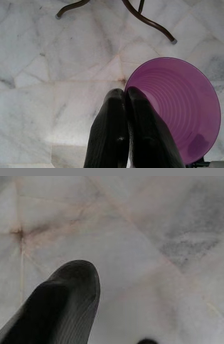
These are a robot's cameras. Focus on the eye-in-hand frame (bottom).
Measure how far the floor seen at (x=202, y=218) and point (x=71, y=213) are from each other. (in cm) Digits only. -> 32.2
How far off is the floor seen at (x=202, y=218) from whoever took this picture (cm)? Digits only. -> 65.1
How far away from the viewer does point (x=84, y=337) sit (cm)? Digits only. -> 8.8
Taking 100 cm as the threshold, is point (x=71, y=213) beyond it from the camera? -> nope
